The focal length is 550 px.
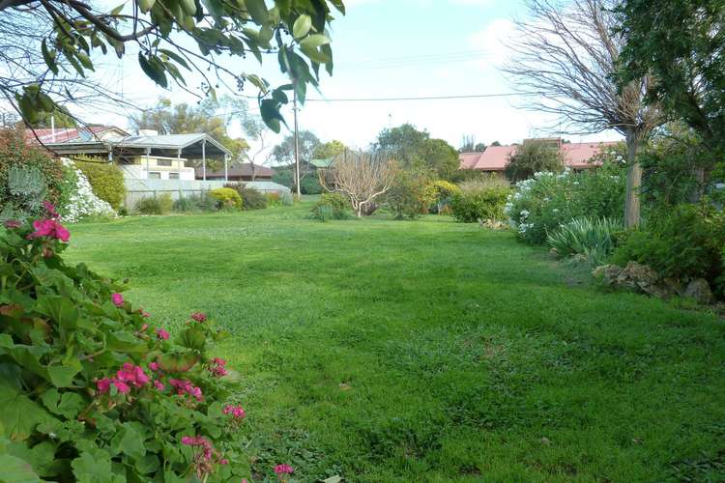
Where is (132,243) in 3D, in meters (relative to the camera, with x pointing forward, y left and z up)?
(12.05, 5.01, -0.05)

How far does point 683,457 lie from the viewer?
3.03 m

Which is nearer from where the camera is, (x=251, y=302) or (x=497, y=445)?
(x=497, y=445)

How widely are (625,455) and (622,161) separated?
10156 millimetres

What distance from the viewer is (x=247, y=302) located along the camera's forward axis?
6496 mm

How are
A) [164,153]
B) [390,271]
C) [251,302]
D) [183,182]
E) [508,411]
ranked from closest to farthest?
1. [508,411]
2. [251,302]
3. [390,271]
4. [183,182]
5. [164,153]

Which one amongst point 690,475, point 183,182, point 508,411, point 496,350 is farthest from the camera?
point 183,182

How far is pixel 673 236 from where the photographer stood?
636cm

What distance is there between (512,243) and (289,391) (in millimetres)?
9493

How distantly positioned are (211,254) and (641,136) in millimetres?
7990

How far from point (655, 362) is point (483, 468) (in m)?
2.23

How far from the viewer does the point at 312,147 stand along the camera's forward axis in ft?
237

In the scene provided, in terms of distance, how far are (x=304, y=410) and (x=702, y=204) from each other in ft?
16.0

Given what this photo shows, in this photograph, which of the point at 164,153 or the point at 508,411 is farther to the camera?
the point at 164,153

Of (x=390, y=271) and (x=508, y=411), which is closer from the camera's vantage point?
(x=508, y=411)

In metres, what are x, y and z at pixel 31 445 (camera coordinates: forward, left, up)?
(1.23, 0.74, -0.46)

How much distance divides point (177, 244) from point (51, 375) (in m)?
11.2

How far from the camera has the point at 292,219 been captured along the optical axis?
2073 centimetres

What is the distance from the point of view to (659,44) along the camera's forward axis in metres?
4.71

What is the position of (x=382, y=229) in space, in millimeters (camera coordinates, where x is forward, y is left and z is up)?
(16422, -589, 359)

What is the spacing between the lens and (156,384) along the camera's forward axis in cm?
180

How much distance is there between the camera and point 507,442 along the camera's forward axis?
326 centimetres

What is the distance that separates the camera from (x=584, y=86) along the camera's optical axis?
9.67m
